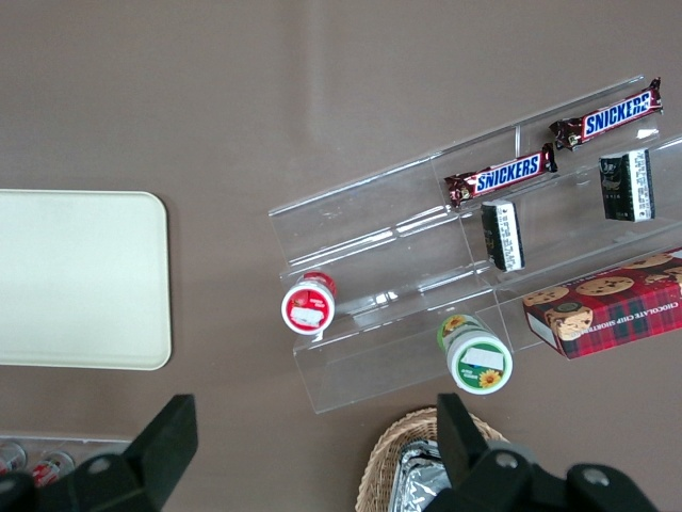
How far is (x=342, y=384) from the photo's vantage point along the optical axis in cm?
48.8

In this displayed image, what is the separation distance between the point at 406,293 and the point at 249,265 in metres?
0.217

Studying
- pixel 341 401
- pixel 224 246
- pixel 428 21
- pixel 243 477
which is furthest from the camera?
pixel 243 477

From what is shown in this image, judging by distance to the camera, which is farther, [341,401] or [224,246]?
[224,246]

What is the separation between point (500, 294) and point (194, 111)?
444 millimetres

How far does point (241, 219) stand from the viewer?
57.1cm

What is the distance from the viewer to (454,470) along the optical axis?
0.120 meters

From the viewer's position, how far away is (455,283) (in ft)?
1.833

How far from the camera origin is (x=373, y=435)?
1.971 ft

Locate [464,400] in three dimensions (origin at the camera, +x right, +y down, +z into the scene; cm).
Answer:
(17.0, 21.5, 61.8)

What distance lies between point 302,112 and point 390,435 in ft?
1.428

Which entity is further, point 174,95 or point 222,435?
point 222,435

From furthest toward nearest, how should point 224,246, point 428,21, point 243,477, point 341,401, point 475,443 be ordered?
point 243,477 > point 224,246 > point 428,21 > point 341,401 > point 475,443

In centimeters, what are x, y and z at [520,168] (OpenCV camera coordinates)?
(19.0, -9.3, 46.7)

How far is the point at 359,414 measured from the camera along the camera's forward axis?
59.6 cm

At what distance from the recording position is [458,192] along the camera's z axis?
485 millimetres

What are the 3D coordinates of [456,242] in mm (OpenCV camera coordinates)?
(144, -13, 558)

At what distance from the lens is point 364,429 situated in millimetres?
600

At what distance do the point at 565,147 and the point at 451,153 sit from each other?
0.434 ft

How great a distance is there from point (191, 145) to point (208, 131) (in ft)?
0.098

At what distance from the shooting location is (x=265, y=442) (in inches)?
24.17

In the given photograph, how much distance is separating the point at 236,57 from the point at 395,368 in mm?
433
